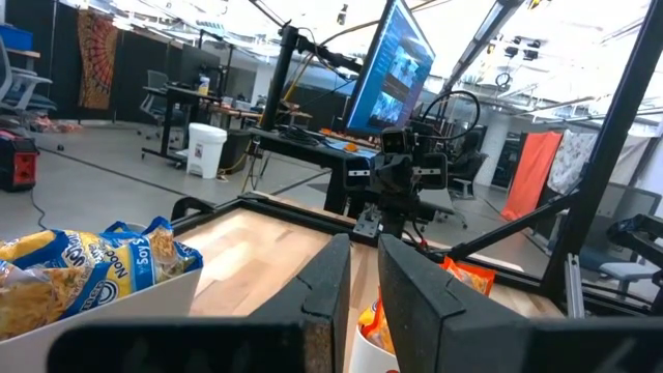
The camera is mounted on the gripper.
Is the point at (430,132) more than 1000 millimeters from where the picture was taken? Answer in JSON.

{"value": false}

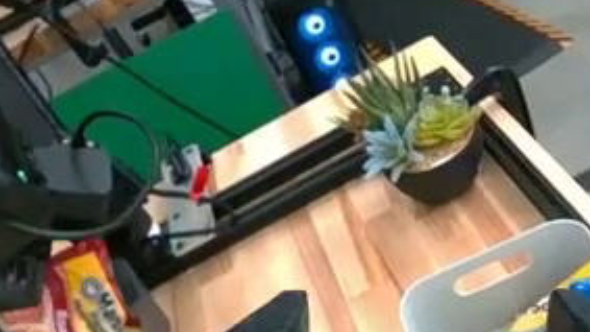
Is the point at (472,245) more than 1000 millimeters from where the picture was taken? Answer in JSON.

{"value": false}

